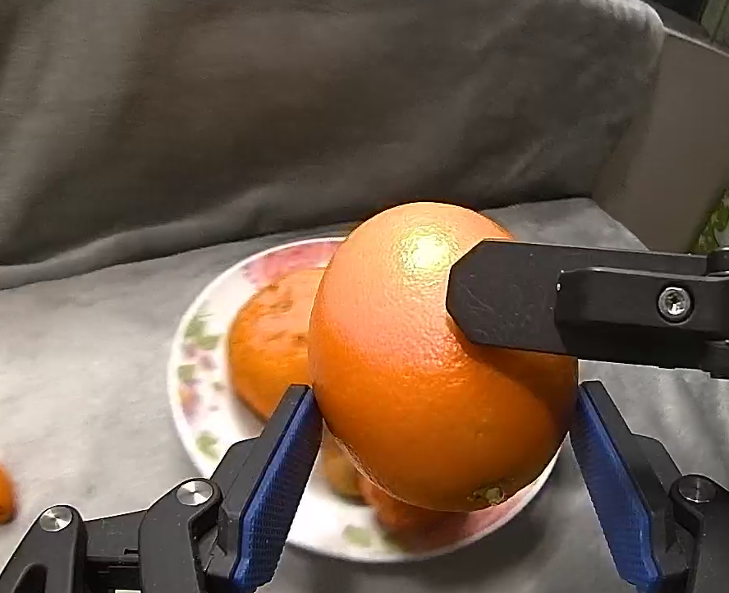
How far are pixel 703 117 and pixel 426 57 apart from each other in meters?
0.398

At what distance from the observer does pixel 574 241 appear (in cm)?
37.5

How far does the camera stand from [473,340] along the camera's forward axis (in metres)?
0.087

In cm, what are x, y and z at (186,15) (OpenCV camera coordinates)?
(-9.4, -13.5, 21.2)

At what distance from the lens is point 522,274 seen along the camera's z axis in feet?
0.273

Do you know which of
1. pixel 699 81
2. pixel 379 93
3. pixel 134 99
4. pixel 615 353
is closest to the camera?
pixel 615 353

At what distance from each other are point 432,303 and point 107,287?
23.6cm

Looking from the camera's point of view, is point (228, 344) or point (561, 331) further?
point (228, 344)

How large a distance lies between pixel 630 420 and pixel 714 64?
42.7 centimetres

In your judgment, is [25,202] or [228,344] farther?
[25,202]

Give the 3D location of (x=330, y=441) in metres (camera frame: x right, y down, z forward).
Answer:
(-0.015, 0.058, 0.197)

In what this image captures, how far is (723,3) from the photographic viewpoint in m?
1.264

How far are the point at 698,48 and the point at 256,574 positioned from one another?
555 mm

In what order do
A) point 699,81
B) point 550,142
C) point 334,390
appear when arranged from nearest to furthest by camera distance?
point 334,390
point 550,142
point 699,81

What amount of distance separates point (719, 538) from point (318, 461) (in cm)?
17.1

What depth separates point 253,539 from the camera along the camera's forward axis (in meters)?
0.075

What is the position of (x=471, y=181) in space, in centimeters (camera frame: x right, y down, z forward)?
(8.1, -8.9, 37.5)

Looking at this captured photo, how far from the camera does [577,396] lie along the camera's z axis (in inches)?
4.14

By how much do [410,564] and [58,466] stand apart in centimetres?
15.6

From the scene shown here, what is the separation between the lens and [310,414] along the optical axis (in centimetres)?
11.4

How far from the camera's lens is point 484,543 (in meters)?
0.190

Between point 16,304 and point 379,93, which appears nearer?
point 16,304

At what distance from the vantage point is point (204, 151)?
274 mm
